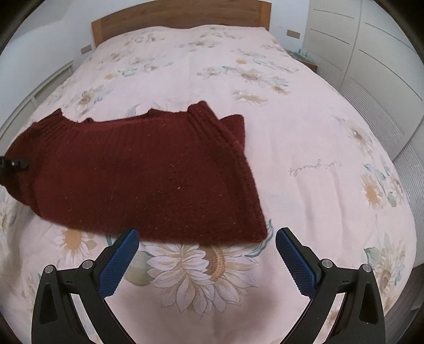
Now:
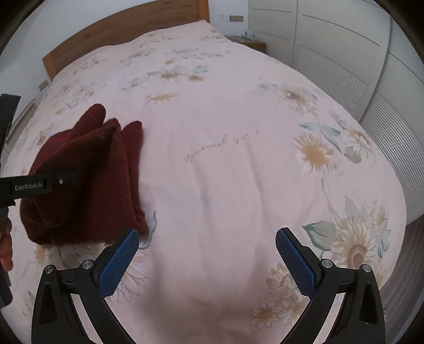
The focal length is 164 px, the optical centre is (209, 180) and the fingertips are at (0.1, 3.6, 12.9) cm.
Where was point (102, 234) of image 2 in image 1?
[202, 236]
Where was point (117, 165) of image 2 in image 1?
[240, 161]
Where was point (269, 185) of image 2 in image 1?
[349, 212]
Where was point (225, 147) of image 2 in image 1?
[319, 170]
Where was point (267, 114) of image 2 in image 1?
[344, 148]
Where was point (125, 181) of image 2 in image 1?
[250, 180]
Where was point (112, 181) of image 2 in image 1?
[231, 177]
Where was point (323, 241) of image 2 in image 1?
[372, 262]
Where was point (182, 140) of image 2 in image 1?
[285, 152]
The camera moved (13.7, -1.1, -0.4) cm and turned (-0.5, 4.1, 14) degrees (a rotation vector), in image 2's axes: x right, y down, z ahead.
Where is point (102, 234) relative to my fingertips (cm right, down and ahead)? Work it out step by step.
Same point in image 1: (202, 236)
Lens distortion: too large to triangulate
Estimated depth ≈ 17.4 cm
Right of the camera ≈ -14.2 cm
Down from the camera ≈ 7.2 cm
Offset = (right, down, depth) - fingertips = (-14.2, 7.2, 17.4) - (0.1, 3.6, 12.9) = (-14.3, 3.6, 4.5) cm
Between the fingers? no
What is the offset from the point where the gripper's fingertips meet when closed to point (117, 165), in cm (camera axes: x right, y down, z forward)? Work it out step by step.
Same point in image 1: (240, 161)
Lens distortion: too large to triangulate
Estimated depth ≈ 20.2 cm
Right of the camera ≈ -12.7 cm
Down from the camera ≈ -2.0 cm
Offset = (right, down, depth) - fingertips = (-12.7, -2.0, 20.2) - (0.1, 3.6, 12.9) = (-12.8, -5.6, 7.3) cm
Between the fingers? no
